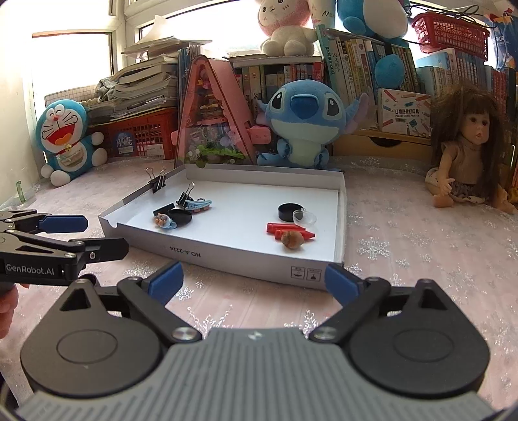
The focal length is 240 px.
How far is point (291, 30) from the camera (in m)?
0.480
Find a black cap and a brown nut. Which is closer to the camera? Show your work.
Black cap: pixel (289, 211), depth: about 31.5 cm
Brown nut: pixel (292, 240), depth: about 25.5 cm
Depths: 25.5 < 31.5
Closer: brown nut
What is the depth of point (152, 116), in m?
0.556
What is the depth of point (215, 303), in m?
0.199
